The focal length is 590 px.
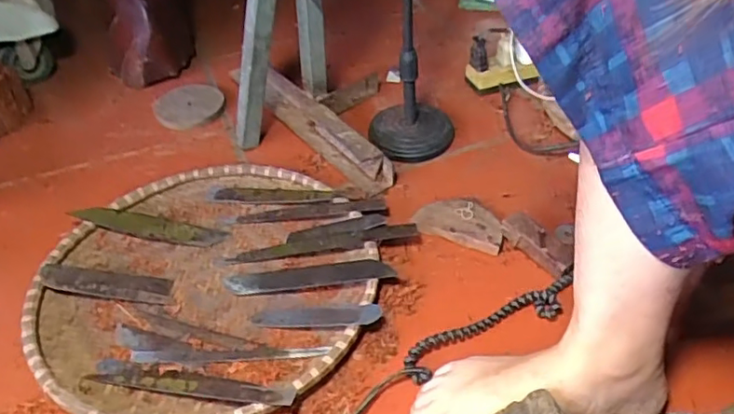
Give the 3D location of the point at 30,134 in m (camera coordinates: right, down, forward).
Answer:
(-0.476, -0.102, 0.828)

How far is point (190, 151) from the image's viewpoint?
79.3 cm

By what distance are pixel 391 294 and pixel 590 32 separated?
0.336 m

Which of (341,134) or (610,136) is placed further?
(341,134)

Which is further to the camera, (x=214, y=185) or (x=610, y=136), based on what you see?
(x=214, y=185)

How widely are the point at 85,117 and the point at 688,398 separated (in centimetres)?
84.3

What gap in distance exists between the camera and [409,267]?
1.998ft

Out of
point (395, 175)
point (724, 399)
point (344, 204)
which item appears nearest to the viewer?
point (724, 399)

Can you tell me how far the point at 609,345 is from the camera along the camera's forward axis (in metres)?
0.412

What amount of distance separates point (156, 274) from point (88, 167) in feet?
0.800

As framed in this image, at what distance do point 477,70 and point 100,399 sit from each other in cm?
59.4

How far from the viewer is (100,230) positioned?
0.657 metres

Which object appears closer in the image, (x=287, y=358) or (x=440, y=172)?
(x=287, y=358)

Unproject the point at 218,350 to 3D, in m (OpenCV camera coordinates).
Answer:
(-0.139, 0.134, 0.548)

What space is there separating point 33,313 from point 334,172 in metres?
0.354

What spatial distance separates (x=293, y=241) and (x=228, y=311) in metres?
0.103

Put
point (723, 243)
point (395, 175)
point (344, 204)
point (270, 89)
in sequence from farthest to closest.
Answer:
1. point (270, 89)
2. point (395, 175)
3. point (344, 204)
4. point (723, 243)

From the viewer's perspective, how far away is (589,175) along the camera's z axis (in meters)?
0.372

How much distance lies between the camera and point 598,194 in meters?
0.370

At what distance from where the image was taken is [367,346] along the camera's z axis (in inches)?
21.40

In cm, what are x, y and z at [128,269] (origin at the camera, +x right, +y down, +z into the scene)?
(-25.9, 6.8, 63.6)

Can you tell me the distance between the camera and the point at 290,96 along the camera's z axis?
83.1cm

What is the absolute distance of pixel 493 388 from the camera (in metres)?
0.457
